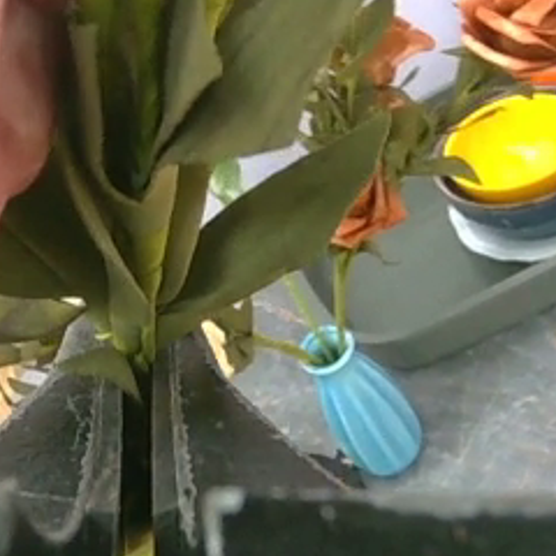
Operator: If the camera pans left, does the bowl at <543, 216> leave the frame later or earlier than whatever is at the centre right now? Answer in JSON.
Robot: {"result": "earlier"}
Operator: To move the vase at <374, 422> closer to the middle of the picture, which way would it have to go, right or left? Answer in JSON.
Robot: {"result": "left"}
